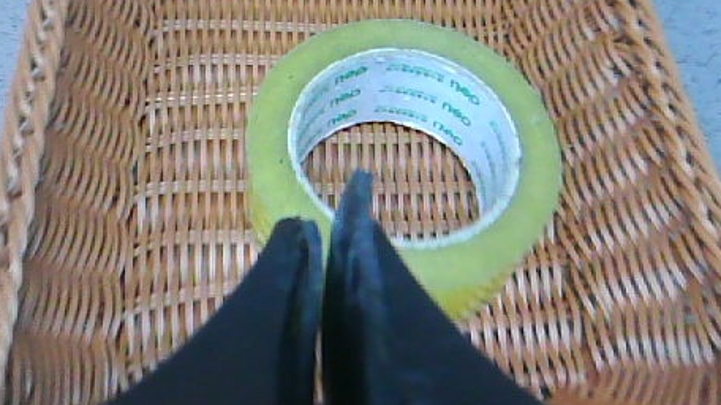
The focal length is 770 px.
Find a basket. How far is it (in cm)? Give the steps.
Position in the image: (68, 151)
Edge pixels: (7, 119), (698, 128)
Apparent size = √((698 − 7)² + (128 − 119)²) = 691 px
Physical size ≈ 23.9 cm
Depth = focal length × physical size ÷ apparent size = 770 × 23.9 ÷ 691 = 26.6 cm
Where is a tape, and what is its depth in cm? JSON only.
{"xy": [525, 212], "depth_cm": 25.5}
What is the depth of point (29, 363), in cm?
22.7
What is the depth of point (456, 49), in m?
0.29
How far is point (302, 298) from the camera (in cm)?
10.0
